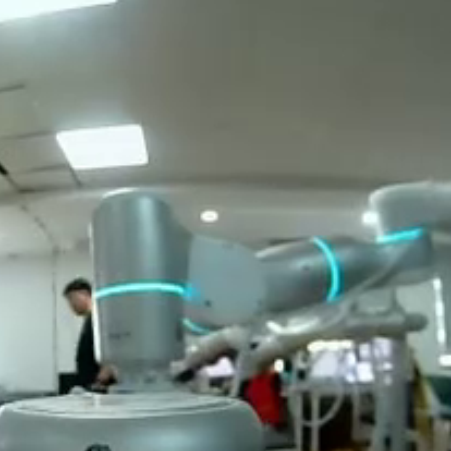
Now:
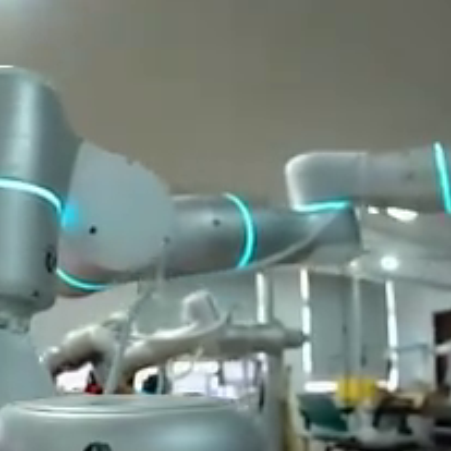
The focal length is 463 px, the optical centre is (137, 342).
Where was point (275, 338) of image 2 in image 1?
[397, 324]
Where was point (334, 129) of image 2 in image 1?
[438, 103]
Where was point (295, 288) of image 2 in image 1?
hidden
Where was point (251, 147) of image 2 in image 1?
[362, 127]
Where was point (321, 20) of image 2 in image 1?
[403, 2]
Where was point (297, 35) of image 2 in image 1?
[384, 19]
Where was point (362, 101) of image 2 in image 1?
out of view
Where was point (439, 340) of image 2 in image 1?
out of view
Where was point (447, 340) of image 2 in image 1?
out of view
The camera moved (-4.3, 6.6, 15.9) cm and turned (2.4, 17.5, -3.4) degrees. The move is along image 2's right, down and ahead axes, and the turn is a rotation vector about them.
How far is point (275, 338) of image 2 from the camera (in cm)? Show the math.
Same point in image 1: (397, 324)
Lens distortion: too large to triangulate
Depth by eye ≈ 192.2 cm
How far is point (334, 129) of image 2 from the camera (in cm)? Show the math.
Same point in image 1: (438, 103)
Lens distortion: too large to triangulate
Depth by eye ≈ 267.5 cm
